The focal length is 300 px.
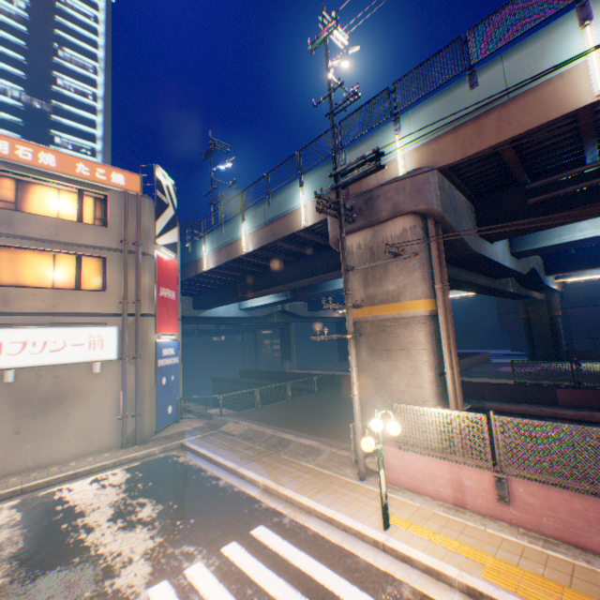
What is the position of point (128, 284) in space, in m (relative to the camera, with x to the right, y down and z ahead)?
(-8.03, -0.73, 14.08)

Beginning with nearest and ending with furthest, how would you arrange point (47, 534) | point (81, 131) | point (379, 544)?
point (379, 544) < point (47, 534) < point (81, 131)

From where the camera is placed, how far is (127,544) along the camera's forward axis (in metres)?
6.79

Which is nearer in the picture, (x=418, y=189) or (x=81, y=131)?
(x=418, y=189)

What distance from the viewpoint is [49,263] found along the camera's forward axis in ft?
41.4

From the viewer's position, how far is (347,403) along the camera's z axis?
1753 centimetres

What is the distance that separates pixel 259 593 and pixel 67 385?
36.4 ft

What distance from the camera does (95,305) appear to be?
13.0 meters

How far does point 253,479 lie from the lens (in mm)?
9219

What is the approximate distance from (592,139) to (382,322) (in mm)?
7866

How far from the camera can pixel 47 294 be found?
12.0 m

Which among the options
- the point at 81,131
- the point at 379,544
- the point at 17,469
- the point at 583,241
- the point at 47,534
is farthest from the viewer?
the point at 81,131

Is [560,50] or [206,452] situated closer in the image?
[560,50]

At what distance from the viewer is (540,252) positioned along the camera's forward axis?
16000 mm

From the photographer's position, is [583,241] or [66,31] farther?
[66,31]

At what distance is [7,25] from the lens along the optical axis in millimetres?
34469

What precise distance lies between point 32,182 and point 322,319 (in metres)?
37.3

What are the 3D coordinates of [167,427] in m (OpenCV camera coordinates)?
(-6.84, 6.60, 15.47)

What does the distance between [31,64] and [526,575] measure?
57.0 meters

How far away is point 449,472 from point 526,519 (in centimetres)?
152

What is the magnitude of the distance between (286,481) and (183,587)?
3.78 metres

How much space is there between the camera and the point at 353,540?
6406 mm

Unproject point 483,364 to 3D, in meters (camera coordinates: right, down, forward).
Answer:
(19.23, 6.74, 31.48)
